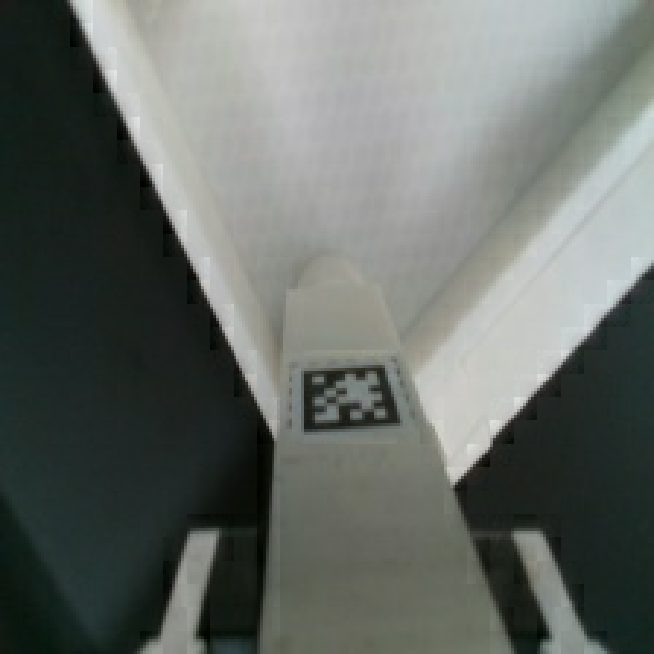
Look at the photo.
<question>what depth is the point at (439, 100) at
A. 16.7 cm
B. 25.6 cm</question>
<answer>A. 16.7 cm</answer>
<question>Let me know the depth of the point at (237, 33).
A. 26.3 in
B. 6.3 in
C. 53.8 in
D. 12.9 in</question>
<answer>B. 6.3 in</answer>
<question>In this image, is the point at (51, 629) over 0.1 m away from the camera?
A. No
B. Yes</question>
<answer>B. Yes</answer>
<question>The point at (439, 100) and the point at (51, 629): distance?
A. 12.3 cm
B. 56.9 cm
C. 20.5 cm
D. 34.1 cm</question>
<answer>C. 20.5 cm</answer>
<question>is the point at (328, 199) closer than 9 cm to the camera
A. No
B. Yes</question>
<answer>A. No</answer>
